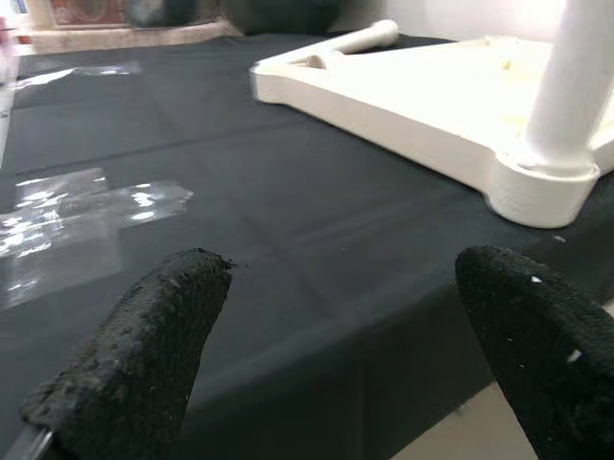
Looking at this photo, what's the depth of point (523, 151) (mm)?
230 millimetres

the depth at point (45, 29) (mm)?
874 millimetres

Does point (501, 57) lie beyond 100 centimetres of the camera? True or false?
False

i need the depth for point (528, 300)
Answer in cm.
7.3 centimetres

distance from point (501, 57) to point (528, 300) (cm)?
59.8 centimetres

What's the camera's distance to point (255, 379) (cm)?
15.3 centimetres

